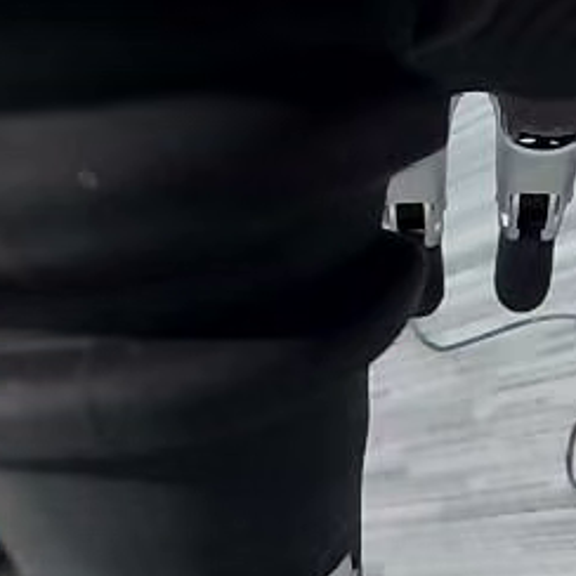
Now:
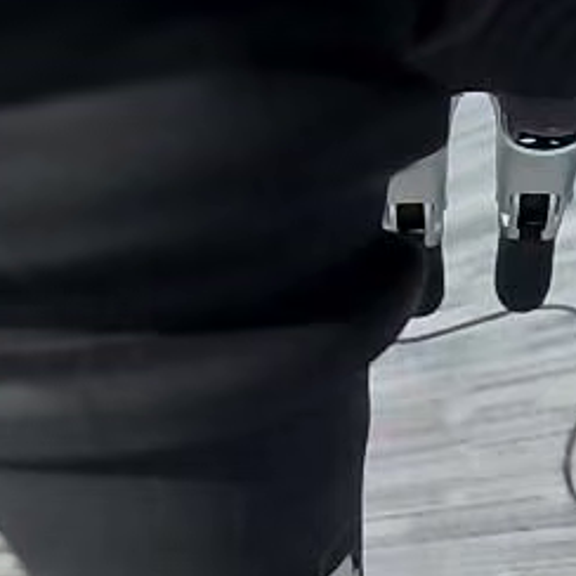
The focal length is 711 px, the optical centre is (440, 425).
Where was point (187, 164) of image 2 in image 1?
on the gripper
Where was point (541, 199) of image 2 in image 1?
on the gripper
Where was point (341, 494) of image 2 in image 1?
on the gripper
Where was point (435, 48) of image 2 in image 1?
on the gripper
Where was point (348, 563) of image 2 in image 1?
on the gripper
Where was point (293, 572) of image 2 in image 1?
on the gripper
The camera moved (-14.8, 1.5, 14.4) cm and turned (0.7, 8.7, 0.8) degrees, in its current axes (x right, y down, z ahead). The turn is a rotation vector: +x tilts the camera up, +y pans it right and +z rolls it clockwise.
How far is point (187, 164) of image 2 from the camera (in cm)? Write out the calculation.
Same point in image 1: it moves with the camera, so can't triangulate
Depth ≈ 4.7 cm
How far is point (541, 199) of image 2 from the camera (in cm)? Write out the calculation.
Same point in image 1: it moves with the camera, so can't triangulate
Depth ≈ 16.1 cm
